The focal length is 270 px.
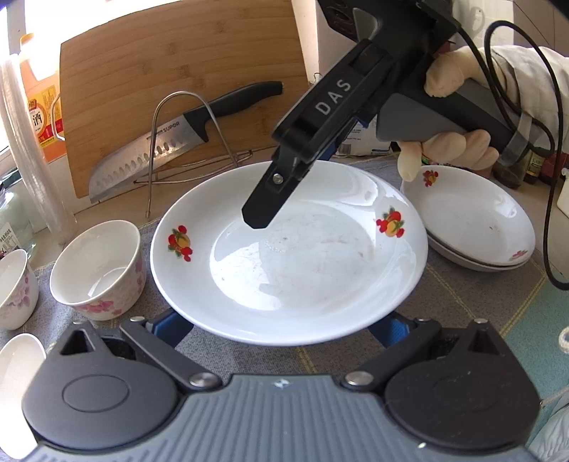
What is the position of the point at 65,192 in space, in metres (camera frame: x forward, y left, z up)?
(0.328, 0.364, 0.075)

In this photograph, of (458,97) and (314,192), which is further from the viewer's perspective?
(314,192)

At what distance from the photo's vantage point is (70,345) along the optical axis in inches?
2.59

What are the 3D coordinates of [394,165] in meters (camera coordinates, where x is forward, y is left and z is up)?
(0.388, -0.177, 0.115)

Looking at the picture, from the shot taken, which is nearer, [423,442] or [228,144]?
[423,442]

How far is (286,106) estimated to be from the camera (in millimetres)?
331

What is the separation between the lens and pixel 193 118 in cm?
29.1

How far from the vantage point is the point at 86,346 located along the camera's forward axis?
0.241 feet

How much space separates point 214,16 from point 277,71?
0.13 meters

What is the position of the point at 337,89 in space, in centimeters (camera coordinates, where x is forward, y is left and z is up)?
(10.0, -2.3, 6.3)

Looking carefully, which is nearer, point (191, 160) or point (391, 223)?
point (391, 223)

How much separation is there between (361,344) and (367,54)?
0.621 ft

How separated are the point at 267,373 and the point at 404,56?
22.0 cm

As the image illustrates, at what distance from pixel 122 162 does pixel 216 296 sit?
254mm

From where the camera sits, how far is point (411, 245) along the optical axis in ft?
0.46

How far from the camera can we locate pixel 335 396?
0.05 meters

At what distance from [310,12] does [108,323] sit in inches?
21.56

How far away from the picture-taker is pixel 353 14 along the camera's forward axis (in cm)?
11.9

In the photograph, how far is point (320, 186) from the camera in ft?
0.68

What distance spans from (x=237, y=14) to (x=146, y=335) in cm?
39.2

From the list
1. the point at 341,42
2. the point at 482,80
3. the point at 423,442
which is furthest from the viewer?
the point at 341,42

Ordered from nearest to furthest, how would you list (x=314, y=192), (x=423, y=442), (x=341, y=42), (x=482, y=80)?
(x=423, y=442)
(x=482, y=80)
(x=314, y=192)
(x=341, y=42)

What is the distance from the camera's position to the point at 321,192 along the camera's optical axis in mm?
208
